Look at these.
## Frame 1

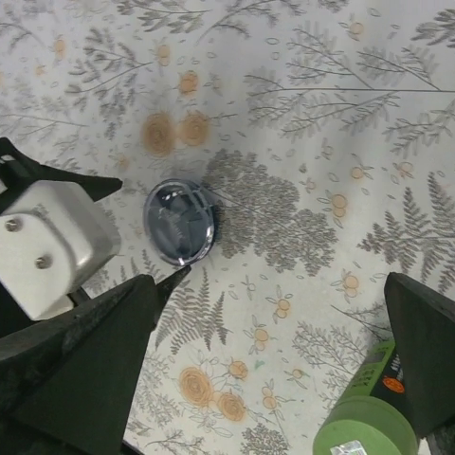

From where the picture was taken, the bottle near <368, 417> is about 201 millimetres away.
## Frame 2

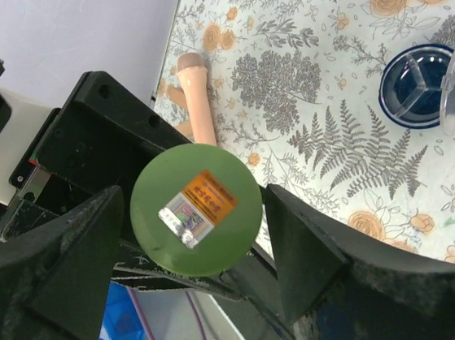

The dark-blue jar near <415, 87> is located 272 millimetres from the end effector's fingertips.
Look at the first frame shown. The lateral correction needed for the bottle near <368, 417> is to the right.
